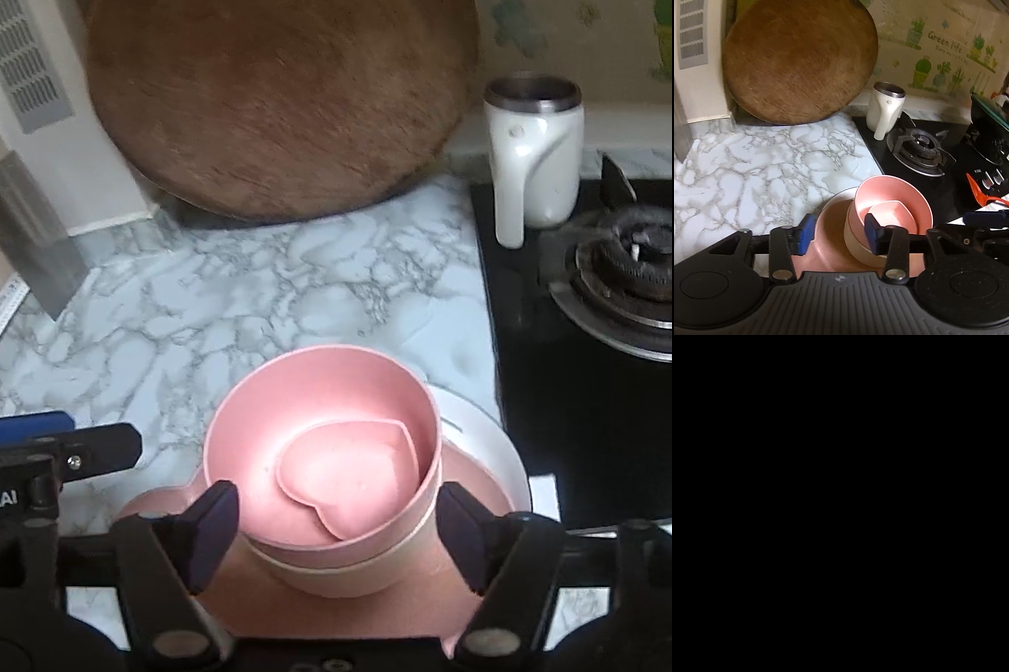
[request] Please verify whether the lens is less than 12 in from the marble bench at pixel (208,297).
[reply] no
[request] What is the depth value of the white plate at pixel (499,460)? Round it. Use a full sentence.
[reply] The depth of the white plate at pixel (499,460) is 12 in.
[request] From the camera, how far is the black stove at pixel (634,425)? Round it. Use a full sentence.
[reply] The z-distance from the camera to the black stove at pixel (634,425) is 12 in.
[request] Which of the two, the pink bowl at pixel (265,425) or the point at (659,310), is further from the camera? Use a full sentence.
[reply] Checking the pink bowl at pixel (265,425) against the point at (659,310), the farther from the camera turns out to be the point at (659,310).
